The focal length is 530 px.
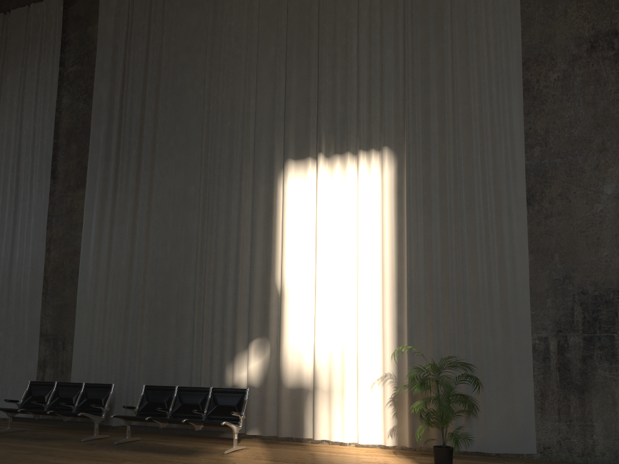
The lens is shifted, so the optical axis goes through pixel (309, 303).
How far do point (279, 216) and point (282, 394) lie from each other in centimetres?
282

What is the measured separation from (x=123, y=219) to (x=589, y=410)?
8062 mm

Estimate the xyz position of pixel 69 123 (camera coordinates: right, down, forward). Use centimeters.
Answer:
(-482, -362, 1065)

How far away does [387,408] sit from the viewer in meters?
7.47

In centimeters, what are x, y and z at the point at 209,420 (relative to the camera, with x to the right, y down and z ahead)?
(-141, 164, 749)

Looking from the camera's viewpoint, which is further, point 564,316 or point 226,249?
point 226,249

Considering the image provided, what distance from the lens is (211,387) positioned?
774 centimetres

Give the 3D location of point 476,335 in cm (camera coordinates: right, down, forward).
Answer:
(226, 42, 720)

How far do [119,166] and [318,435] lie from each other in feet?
20.0

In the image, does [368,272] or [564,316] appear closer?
[564,316]

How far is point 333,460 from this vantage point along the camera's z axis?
6.59 m

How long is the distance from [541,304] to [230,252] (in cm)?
477

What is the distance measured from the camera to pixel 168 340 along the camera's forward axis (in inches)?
353

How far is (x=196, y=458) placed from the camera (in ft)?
21.6

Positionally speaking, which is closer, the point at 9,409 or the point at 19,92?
the point at 9,409

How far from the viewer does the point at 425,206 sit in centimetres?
765

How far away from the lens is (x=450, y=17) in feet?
25.7

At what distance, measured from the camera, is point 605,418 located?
6662 mm

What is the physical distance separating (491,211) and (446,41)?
2.65 meters

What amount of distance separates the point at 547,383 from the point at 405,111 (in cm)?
434

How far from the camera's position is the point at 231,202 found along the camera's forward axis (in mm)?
8812

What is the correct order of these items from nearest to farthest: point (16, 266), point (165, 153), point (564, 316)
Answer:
point (564, 316)
point (165, 153)
point (16, 266)

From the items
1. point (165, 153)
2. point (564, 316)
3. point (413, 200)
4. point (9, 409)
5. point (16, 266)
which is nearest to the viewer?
point (564, 316)
